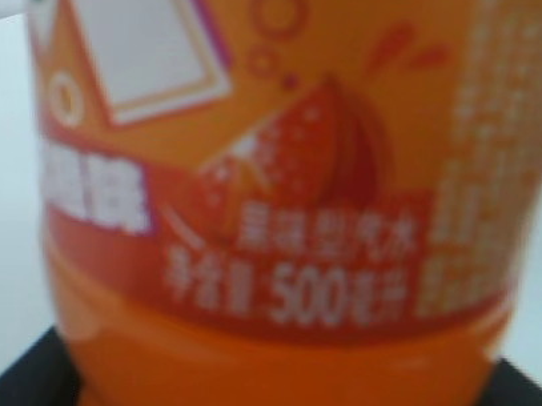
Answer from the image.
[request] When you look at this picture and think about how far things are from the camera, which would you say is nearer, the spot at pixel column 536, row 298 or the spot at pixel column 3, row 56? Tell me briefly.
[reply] Going with the spot at pixel column 536, row 298.
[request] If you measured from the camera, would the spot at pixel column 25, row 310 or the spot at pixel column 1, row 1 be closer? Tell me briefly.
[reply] That would be the spot at pixel column 25, row 310.
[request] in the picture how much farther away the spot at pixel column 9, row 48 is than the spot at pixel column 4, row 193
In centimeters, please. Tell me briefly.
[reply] It's 18.8 cm deeper.
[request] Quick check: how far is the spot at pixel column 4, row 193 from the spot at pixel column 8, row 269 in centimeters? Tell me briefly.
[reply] Approximately 6.8 cm.
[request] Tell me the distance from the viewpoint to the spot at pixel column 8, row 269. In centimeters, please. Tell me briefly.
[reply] It's about 29.1 cm away.
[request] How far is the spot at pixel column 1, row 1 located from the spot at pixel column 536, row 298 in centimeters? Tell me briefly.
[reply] Roughly 58.0 cm in a straight line.
